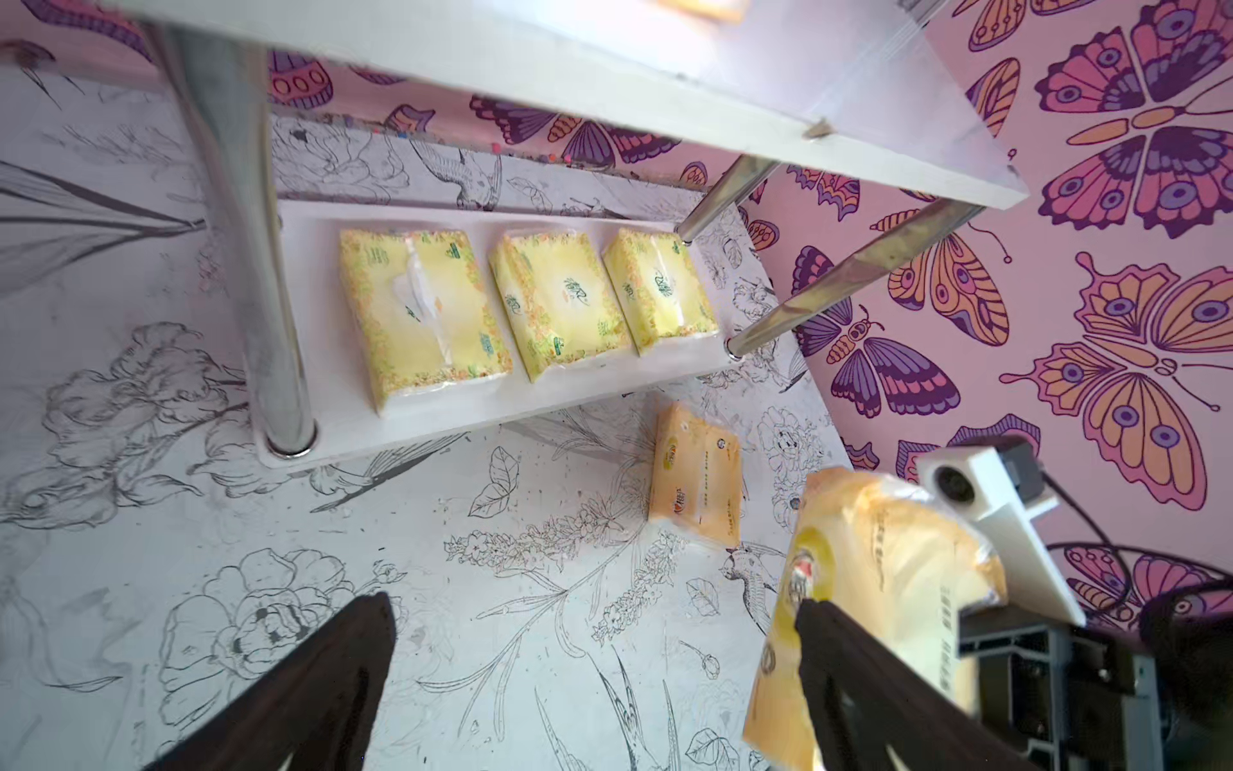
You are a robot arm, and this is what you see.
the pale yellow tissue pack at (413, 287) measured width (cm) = 9.2
